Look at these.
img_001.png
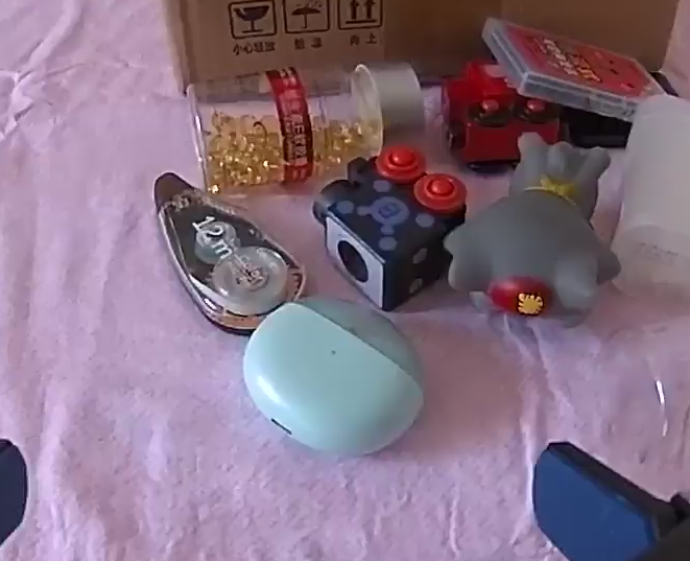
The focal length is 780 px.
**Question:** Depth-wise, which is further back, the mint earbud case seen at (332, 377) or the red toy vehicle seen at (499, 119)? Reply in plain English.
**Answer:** the red toy vehicle

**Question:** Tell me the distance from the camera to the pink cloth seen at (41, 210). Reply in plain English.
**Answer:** The depth is 31.4 centimetres.

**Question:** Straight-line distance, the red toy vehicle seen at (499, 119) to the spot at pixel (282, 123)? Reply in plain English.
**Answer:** That's roughly 9.2 centimetres.

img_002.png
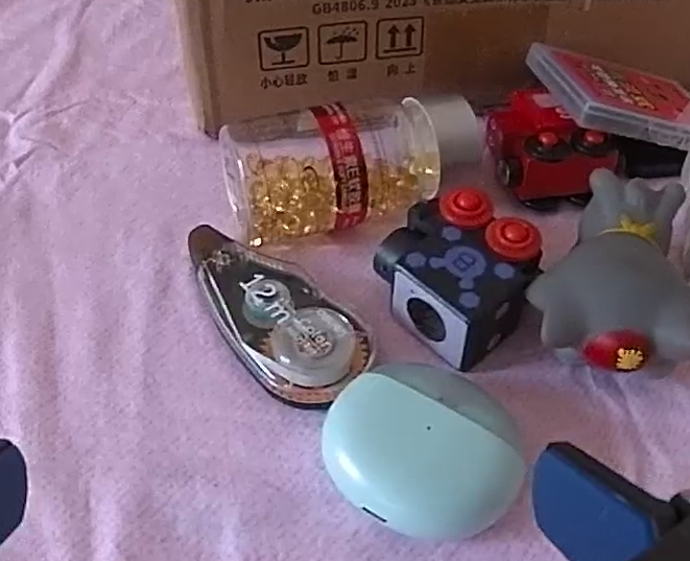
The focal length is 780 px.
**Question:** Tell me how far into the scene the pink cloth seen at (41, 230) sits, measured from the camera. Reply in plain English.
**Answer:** I'd estimate 29.4 centimetres.

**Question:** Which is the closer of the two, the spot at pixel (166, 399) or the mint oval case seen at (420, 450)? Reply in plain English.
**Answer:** That would be the mint oval case seen at (420, 450).

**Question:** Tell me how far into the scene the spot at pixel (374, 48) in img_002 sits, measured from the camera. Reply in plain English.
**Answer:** Maybe 31.2 centimetres.

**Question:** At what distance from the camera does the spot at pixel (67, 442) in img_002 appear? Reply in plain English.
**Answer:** Around 23.1 centimetres.

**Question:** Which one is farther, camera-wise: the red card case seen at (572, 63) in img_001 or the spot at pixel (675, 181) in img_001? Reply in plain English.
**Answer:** The red card case seen at (572, 63) in img_001.

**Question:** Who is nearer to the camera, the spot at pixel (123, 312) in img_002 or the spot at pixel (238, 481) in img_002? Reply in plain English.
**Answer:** Closer: the spot at pixel (238, 481) in img_002

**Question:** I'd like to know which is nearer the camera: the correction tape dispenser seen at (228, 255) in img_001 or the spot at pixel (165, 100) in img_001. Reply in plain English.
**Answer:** The correction tape dispenser seen at (228, 255) in img_001 is closer.

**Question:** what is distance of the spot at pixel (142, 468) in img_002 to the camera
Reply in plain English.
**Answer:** I'd say 22.6 centimetres.

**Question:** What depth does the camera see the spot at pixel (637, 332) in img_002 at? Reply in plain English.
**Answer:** It's roughly 22.2 centimetres from the lens.

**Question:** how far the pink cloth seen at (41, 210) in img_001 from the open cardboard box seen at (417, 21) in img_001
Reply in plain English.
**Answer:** About 18.8 centimetres.

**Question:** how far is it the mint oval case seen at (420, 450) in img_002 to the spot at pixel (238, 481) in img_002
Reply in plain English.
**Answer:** It comes to 5.5 centimetres.

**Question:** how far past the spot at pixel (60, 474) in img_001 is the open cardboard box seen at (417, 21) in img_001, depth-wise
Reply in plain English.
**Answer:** Looks like 11.0 centimetres.

